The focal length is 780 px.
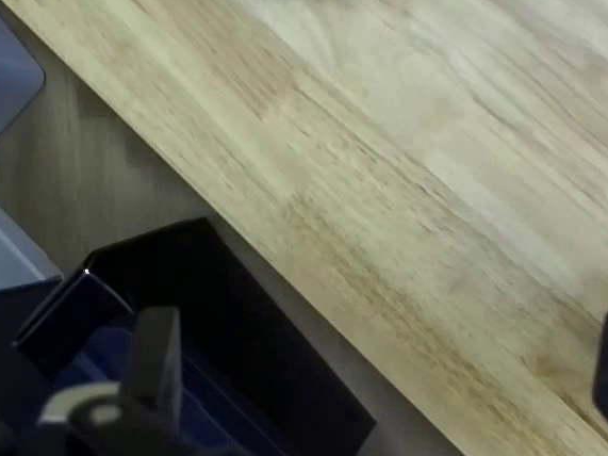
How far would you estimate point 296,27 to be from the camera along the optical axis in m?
0.54

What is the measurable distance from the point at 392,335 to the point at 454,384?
51 millimetres

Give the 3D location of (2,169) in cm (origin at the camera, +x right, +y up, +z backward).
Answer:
(-57.2, 11.0, -144.7)

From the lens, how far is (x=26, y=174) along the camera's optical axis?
1.43 m

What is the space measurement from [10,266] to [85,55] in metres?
0.86

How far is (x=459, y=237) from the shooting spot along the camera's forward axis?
0.51 meters

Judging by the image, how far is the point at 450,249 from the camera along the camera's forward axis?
0.52m

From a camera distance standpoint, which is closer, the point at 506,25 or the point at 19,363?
the point at 506,25

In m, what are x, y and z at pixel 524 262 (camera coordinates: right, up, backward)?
(0.137, -0.022, -0.502)

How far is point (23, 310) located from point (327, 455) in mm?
544

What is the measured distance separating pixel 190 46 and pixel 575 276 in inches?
11.95

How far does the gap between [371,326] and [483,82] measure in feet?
0.57

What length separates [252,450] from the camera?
0.81 m

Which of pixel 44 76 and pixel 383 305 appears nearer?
pixel 383 305

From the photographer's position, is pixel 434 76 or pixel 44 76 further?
pixel 44 76

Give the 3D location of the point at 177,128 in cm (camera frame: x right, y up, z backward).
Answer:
(-9.3, 7.3, -56.9)

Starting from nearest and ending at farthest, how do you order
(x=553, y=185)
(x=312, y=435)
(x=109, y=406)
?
(x=109, y=406), (x=553, y=185), (x=312, y=435)

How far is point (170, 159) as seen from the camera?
0.57 metres

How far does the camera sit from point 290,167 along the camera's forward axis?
0.54 metres

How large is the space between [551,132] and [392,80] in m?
0.10

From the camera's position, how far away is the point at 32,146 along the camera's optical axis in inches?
56.06

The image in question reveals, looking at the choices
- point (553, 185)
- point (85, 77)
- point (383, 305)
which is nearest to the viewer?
point (553, 185)

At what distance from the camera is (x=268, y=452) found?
0.83 meters
